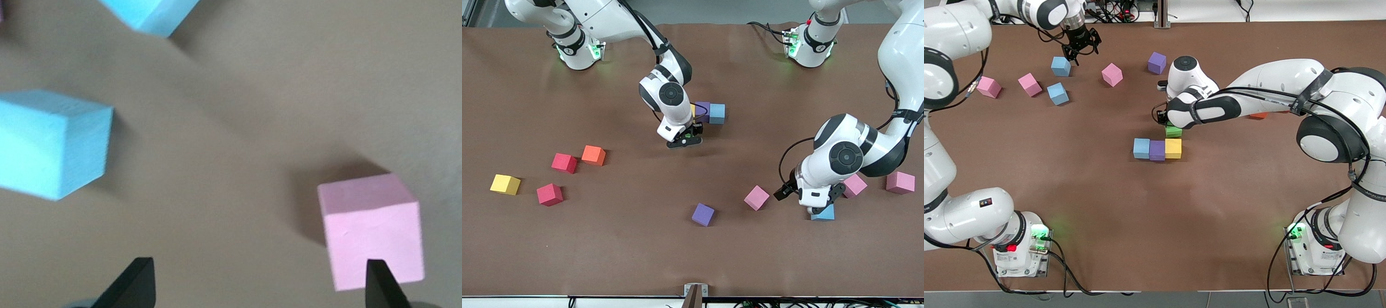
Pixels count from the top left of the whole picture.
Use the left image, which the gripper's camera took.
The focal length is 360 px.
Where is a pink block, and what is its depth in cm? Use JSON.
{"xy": [371, 231], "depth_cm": 24.2}
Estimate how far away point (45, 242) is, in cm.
31.7
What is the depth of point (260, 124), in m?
0.29
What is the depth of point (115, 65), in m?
0.28
